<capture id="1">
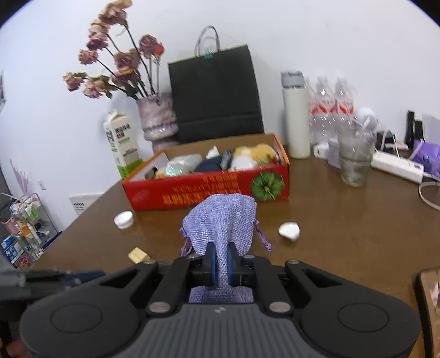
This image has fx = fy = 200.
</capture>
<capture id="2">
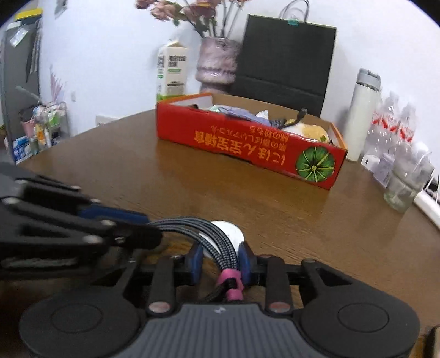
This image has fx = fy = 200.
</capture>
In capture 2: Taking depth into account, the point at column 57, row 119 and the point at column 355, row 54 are 184.1 centimeters apart.
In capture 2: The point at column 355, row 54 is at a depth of 37.9 centimeters.
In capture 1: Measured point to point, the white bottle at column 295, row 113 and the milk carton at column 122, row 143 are 50.5 centimeters apart.
